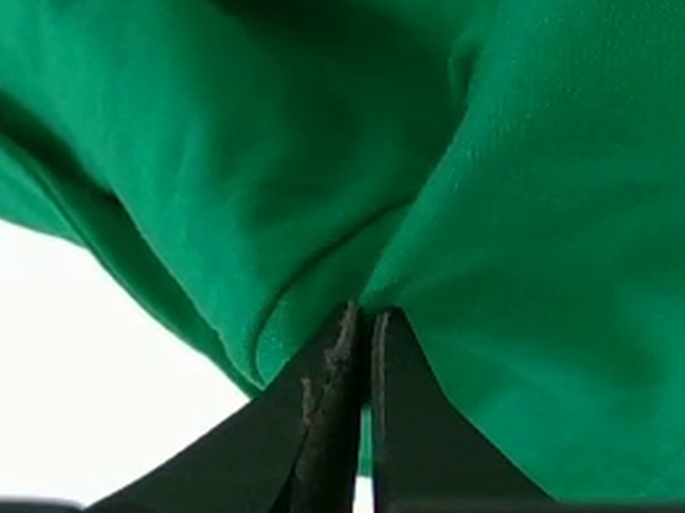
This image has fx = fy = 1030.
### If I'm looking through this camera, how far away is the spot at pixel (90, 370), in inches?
15 in.

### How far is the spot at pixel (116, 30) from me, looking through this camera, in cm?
22 cm.

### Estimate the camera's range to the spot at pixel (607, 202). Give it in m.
0.17 m.

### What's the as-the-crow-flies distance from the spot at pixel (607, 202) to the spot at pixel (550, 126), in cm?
2 cm.

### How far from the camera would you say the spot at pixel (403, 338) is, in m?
0.13 m.

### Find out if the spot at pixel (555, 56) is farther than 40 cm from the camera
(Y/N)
N.

